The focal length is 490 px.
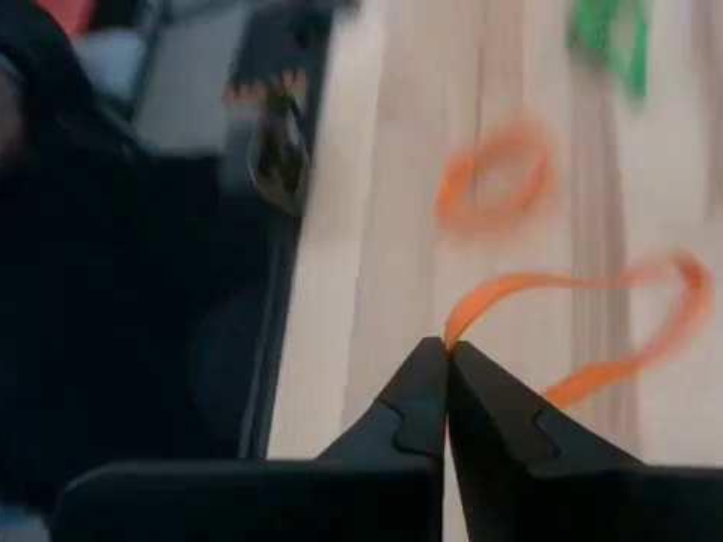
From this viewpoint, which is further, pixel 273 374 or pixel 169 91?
pixel 169 91

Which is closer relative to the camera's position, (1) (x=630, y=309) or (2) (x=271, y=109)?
(1) (x=630, y=309)

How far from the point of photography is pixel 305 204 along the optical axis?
1.036 ft

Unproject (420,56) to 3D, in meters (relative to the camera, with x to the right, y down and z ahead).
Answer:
(0.039, -0.138, 0.312)

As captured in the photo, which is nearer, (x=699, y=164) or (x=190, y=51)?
(x=699, y=164)

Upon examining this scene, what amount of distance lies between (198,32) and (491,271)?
211.3 cm

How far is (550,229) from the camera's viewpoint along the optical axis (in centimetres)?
23.2

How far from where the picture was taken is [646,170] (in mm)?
218

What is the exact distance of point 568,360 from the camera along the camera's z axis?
8.16 inches

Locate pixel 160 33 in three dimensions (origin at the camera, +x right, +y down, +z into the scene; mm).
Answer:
(-844, -1001, 2131)

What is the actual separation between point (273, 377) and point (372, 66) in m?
0.21

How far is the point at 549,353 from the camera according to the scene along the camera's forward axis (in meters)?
0.21

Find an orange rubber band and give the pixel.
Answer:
(583,322)

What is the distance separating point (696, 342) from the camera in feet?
0.61

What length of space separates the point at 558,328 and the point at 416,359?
14.6 centimetres

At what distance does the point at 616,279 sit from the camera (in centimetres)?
20.9

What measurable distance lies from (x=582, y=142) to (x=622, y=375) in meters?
0.12

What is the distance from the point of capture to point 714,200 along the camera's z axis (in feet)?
0.65
